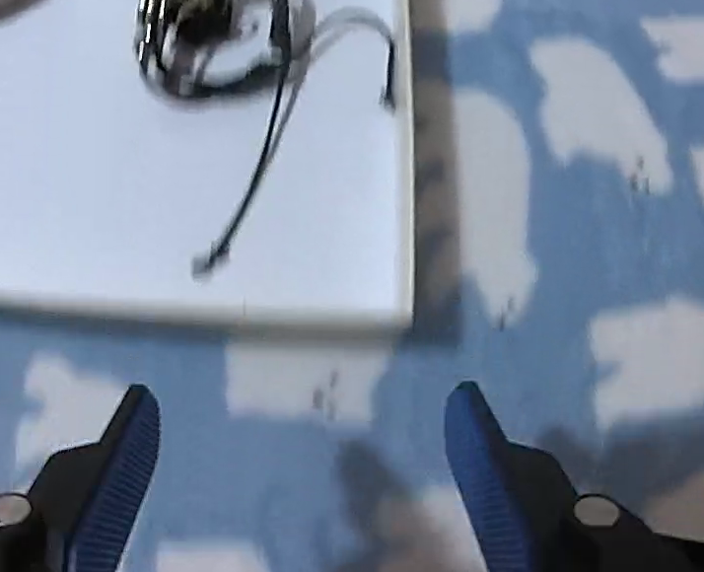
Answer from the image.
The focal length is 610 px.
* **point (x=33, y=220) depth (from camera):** 212mm
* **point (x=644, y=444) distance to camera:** 197mm
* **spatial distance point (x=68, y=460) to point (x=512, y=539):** 71mm
